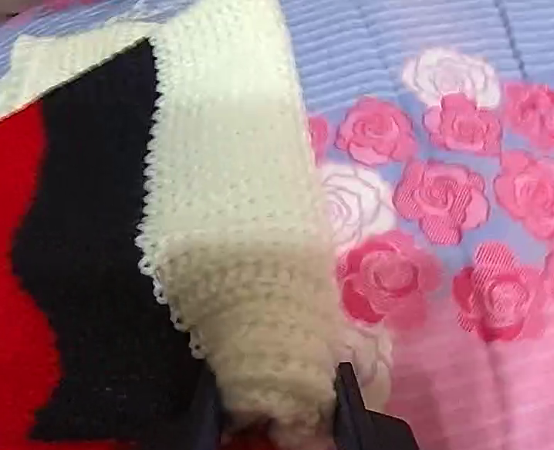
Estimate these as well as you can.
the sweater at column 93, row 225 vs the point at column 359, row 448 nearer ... The point at column 359, row 448.
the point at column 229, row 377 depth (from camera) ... 4.3 in.
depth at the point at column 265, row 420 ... 4.2 in.
